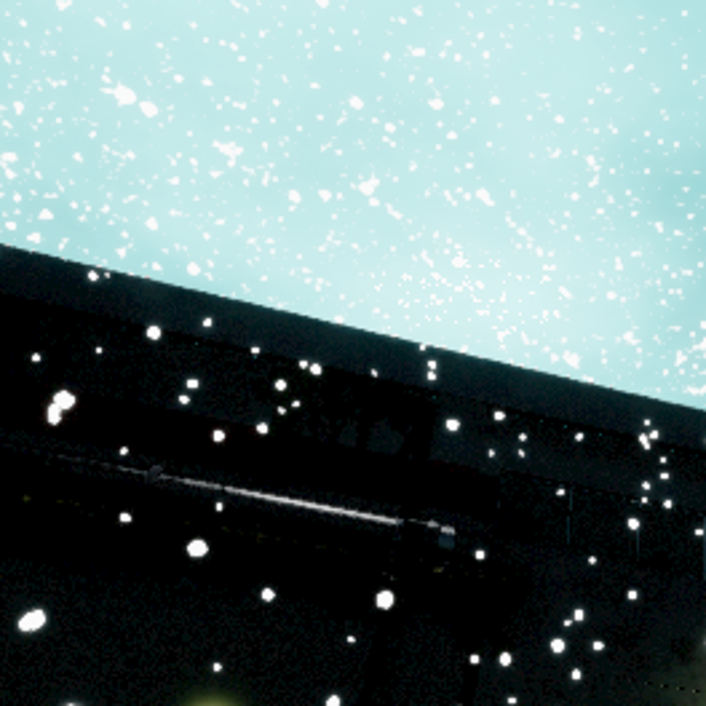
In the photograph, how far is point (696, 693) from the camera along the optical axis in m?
14.8

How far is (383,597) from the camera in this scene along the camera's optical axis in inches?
302

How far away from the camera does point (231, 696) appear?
14.2 metres

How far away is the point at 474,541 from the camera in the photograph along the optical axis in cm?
1471

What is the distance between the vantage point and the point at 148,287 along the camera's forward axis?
17624 mm

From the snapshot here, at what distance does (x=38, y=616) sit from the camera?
6.55 m

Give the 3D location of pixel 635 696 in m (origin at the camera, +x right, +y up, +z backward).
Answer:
(5.28, -6.50, -14.65)

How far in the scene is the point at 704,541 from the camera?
1642 cm

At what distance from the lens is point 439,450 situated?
16.6 m

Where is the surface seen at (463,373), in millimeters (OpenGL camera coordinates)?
(2369, -543, -17408)

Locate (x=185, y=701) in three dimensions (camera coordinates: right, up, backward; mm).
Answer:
(-2655, -5856, -14146)

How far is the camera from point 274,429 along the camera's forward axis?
653 inches
